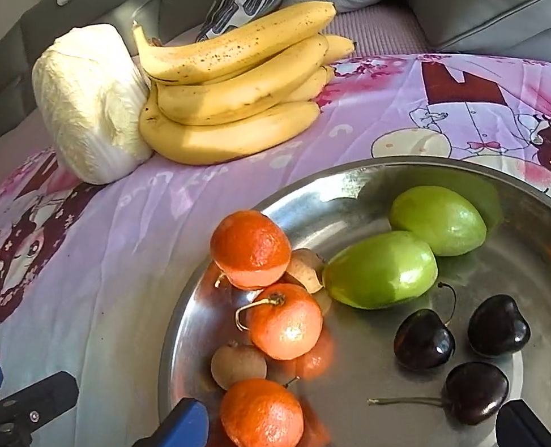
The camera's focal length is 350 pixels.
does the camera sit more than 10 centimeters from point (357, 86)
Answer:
Yes.
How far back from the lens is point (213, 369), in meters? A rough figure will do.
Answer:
0.16
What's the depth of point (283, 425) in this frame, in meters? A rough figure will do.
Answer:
0.12
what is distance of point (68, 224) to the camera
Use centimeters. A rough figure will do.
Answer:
33
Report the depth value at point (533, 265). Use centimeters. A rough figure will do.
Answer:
15
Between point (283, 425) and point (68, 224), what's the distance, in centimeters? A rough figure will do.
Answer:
33
